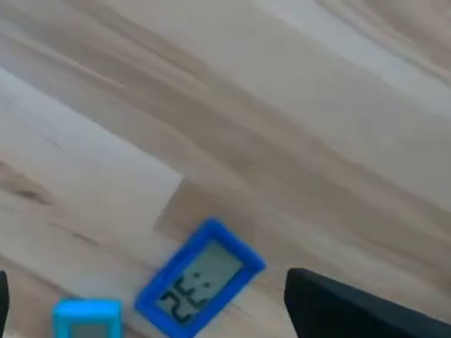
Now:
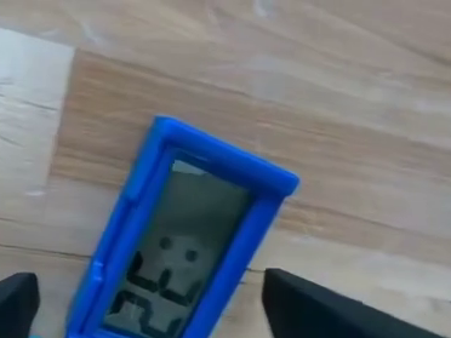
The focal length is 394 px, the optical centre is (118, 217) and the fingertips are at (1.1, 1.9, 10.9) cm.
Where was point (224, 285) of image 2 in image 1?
[217, 305]
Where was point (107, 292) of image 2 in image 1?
[161, 289]
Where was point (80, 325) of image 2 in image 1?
[143, 300]
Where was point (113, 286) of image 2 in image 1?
[165, 287]
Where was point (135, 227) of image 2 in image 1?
[184, 263]
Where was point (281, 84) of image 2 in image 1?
[274, 220]
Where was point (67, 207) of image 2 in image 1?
[155, 245]
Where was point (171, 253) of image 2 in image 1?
[197, 281]
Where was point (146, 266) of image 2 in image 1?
[184, 283]
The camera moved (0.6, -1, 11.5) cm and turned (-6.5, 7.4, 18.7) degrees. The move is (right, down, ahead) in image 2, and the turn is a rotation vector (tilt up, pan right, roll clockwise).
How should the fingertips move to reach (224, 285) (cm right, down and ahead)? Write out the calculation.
Match in image 1: (217, 305)
Lens distortion: small
With the camera's turn undone = (217, 305) rotated by (6.5, -7.4, -18.7) degrees = (179, 231)
Disparity in y = 231 - 285 = -54 px
Pixels from centre = 231 - 217 = 14 px
Depth = (focal length × move down - pixels from centre × move ahead) / disparity = (394 × (-1) - 14 × 11.5) / (-54) = (-394 - 161) / (-54) = -555 / (-54) = 10.3 cm
Right of the camera = (x - centre x) × depth / focal length = (224 - 118) × 10.3 / 394 = 2.8 cm
Down from the camera = (y - centre y) × depth / focal length = (285 - 217) × 10.3 / 394 = 1.8 cm
From the fingertips = (right, down, depth) - fingertips = (2.8, 1.8, 10.3) - (1.1, 1.9, 10.9) = (1.7, -0.1, -0.6) cm
Would the fingertips close on that exact spot? yes
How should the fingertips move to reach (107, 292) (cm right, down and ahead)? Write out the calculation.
Match in image 1: (161, 289)
Lens distortion: small
With the camera's turn undone = (161, 289) rotated by (6.5, -7.4, -18.7) degrees = (124, 235)
Disparity in y = 235 - 292 = -57 px
Pixels from centre = 235 - 217 = 18 px
Depth = (focal length × move down - pixels from centre × move ahead) / disparity = (394 × (-1) - 18 × 11.5) / (-57) = (-394 - 207) / (-57) = -601 / (-57) = 10.5 cm
Right of the camera = (x - centre x) × depth / focal length = (107 - 118) × 10.5 / 394 = -0.3 cm
Down from the camera = (y - centre y) × depth / focal length = (292 - 217) × 10.5 / 394 = 2.0 cm
From the fingertips = (right, down, depth) - fingertips = (-0.3, 2.0, 10.5) - (1.1, 1.9, 10.9) = (-1.4, 0.1, -0.4) cm
Would the fingertips close on that exact spot? yes
